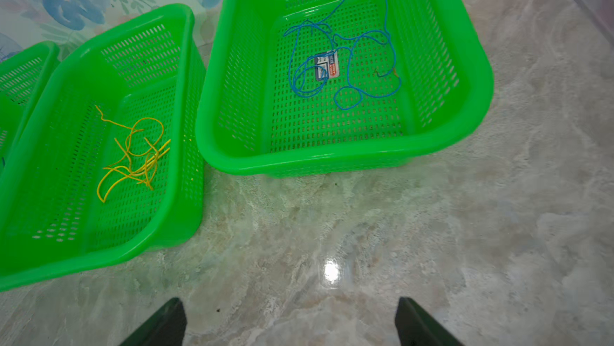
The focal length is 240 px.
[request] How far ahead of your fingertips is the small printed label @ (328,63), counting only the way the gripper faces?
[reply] The small printed label @ (328,63) is 0.340 meters ahead.
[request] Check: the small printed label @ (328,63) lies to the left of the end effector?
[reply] no
